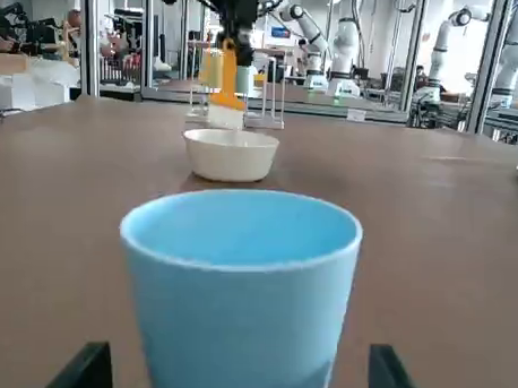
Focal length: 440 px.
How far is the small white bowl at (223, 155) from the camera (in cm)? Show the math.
Physical size ~ 10.2 cm
Edge pixels: (188, 153), (273, 158)
Size in the image = sqrt((273 - 188)**2 + (158 - 153)**2) = 85 px
Depth = focal length * physical size / size in the image = 440 * 10.2 / 85 = 52.8 cm
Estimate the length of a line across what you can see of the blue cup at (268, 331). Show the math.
Physical size ~ 5.9 cm
Edge pixels: (140, 331), (340, 331)
Size in the image = 340 - 140 = 200 px
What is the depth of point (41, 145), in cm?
61.3
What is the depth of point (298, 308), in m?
0.114
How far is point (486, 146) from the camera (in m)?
1.063
